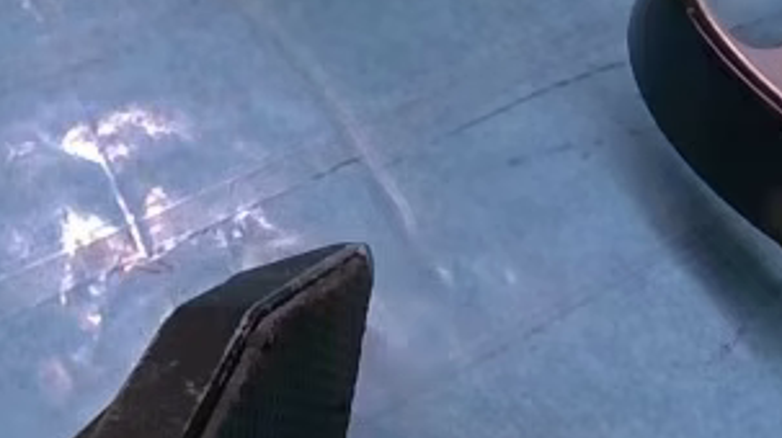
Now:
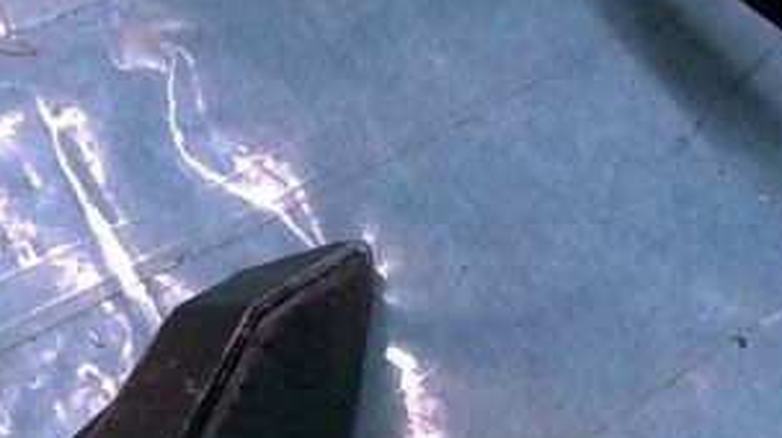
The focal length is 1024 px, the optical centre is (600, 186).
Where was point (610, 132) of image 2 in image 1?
[661, 340]
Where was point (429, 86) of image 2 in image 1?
[503, 297]
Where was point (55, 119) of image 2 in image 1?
hidden
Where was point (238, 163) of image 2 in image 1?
hidden
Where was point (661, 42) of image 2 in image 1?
[709, 251]
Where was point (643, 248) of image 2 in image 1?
out of view
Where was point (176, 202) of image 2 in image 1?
hidden
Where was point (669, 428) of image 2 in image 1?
out of view
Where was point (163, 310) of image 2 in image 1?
out of view
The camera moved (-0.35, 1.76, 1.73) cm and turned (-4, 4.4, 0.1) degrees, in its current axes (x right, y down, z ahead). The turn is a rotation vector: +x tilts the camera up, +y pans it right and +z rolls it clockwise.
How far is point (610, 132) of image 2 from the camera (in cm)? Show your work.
Same point in image 1: (661, 340)
Lens distortion: small
With the camera's turn undone = (661, 340) rotated by (4, -4.4, -0.1) degrees = (582, 267)
Parallax in y = 267 - 132 = 135 px
Pixels from centre = 267 - 186 = 81 px
Depth = (focal length × move down - pixels from centre × move ahead) / parallax = (1024 × 1.76 - 81 × 1.73) / 135 = (1802.24 - 140.13) / 135 = 1662.11 / 135 = 12.3 cm
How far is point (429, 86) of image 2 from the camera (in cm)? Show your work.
Same point in image 1: (503, 297)
Lens distortion: small
With the camera's turn undone = (503, 297) rotated by (4, -4.4, -0.1) degrees = (424, 226)
Parallax in y = 226 - 86 = 140 px
Pixels from centre = 226 - 186 = 40 px
Depth = (focal length × move down - pixels from centre × move ahead) / parallax = (1024 × 1.76 - 40 × 1.73) / 140 = (1802.24 - 69.2) / 140 = 1733.04 / 140 = 12.4 cm
